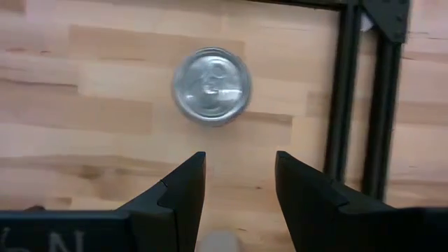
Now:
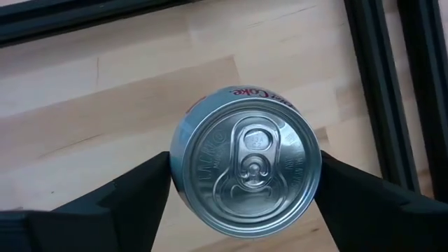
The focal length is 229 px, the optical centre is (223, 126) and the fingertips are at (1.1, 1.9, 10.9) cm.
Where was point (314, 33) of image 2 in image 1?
[307, 48]
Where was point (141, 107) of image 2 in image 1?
[174, 52]
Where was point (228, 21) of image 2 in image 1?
[248, 19]
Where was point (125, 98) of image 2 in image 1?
[166, 42]
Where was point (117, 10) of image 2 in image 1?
out of view
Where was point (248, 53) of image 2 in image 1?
[256, 44]
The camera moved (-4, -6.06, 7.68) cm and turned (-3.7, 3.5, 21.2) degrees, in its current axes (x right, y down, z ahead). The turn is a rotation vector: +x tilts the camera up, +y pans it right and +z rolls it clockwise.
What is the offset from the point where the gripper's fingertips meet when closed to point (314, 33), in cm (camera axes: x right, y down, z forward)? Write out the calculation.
Same point in image 1: (307, 48)
Lens distortion: small
With the camera's turn undone = (307, 48) rotated by (3.7, -3.5, -21.2) degrees = (257, 10)
Disparity in x = 257 - 314 = -57 px
Pixels from centre = 257 - 223 = 34 px
Depth = (focal length * move right - pixels from centre * move ahead) / disparity = (229 * (-4) - 34 * 7.68) / (-57) = (-916 - 261.12) / (-57) = -1177.12 / (-57) = 20.7 cm
Right of the camera ≈ 8.4 cm
Down from the camera ≈ -8.5 cm
Offset = (right, down, depth) - fingertips = (8.4, -8.5, 20.7) - (1.1, 1.9, 10.9) = (7.3, -10.4, 9.8) cm
Between the fingers? no
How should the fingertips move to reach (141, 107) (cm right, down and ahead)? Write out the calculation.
Same point in image 1: (174, 52)
Lens distortion: small
With the camera's turn undone = (174, 52) rotated by (3.7, -3.5, -21.2) degrees = (131, 61)
Disparity in y = 61 - 107 = -46 px
Pixels from centre = 61 - 126 = -65 px
Depth = (focal length * move down - pixels from centre * move ahead) / disparity = (229 * (-6.06) - (-65) * 7.68) / (-46) = (-1387.74 - (-499.2)) / (-46) = -888.54 / (-46) = 19.3 cm
Right of the camera = (x - centre x) * depth / focal length = (141 - 223) * 19.3 / 229 = -6.9 cm
Down from the camera = (y - centre y) * depth / focal length = (107 - 126) * 19.3 / 229 = -1.6 cm
Offset = (right, down, depth) - fingertips = (-6.9, -1.6, 19.3) - (1.1, 1.9, 10.9) = (-8.0, -3.5, 8.4) cm
Between the fingers? no
